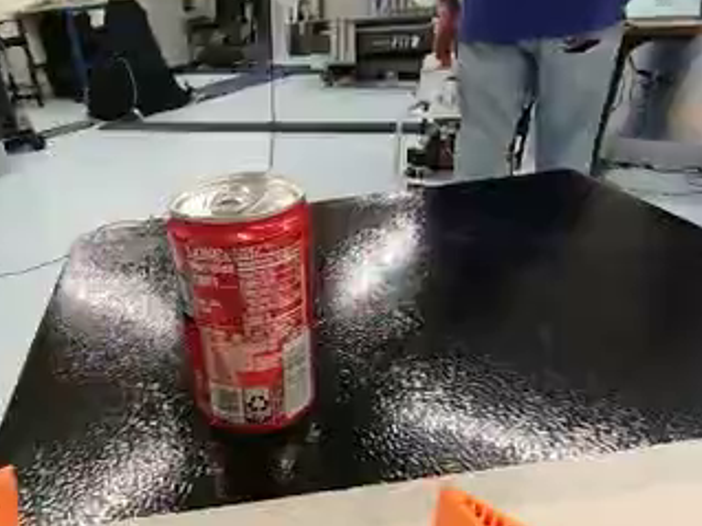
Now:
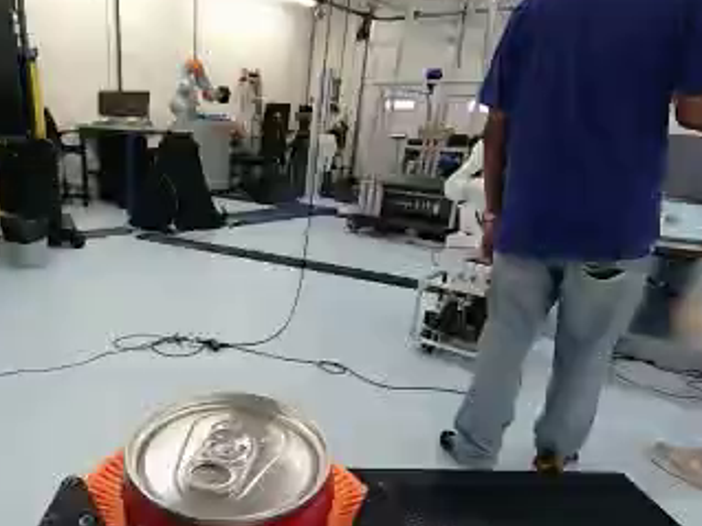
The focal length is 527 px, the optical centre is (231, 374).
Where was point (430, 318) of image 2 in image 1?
[412, 155]
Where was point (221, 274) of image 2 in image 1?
[194, 151]
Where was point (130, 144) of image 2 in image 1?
[72, 23]
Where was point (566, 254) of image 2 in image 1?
[539, 35]
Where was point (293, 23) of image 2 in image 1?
out of view
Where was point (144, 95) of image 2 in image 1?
out of view
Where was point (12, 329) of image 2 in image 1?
out of view
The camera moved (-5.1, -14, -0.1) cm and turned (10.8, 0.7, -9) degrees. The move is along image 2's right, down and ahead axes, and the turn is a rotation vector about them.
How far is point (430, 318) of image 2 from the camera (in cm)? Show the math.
Same point in image 1: (412, 155)
Lens distortion: small
With the camera's turn undone = (412, 155) rotated by (-10.8, -0.7, 9) degrees = (418, 293)
Disparity in y = 293 − 318 = -25 px
Pixels from centre = 293 − 374 = -81 px
Depth = (focal length × move down − pixels from centre × move ahead) ÷ disparity = (527 × (-14) − (-81) × (-0.1)) ÷ (-25) = (-7378 − 8.1) ÷ (-25) = -7386.1 ÷ (-25) = 295.4 cm
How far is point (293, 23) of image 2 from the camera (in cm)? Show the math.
Same point in image 1: out of view, so can't triangulate
Estimated depth ≈ 770.7 cm
